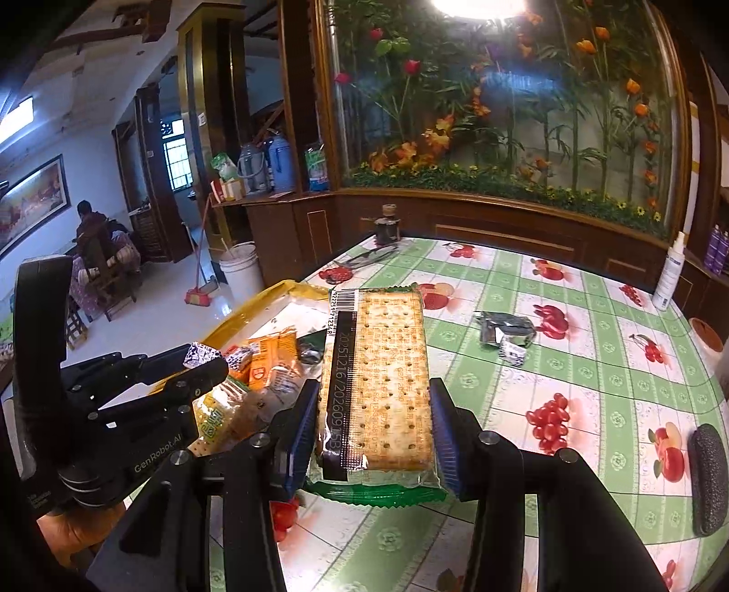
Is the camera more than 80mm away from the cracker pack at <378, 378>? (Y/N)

Y

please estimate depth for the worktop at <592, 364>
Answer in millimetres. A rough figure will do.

Approx. 289mm

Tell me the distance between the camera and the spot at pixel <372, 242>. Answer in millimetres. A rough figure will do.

Approx. 664mm

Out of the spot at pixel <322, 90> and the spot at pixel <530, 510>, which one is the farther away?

The spot at pixel <322, 90>

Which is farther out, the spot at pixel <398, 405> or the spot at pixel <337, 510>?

The spot at pixel <337, 510>

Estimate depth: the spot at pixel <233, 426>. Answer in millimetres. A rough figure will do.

Approx. 228mm

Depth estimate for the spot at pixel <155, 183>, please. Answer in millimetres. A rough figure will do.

Approx. 2428mm

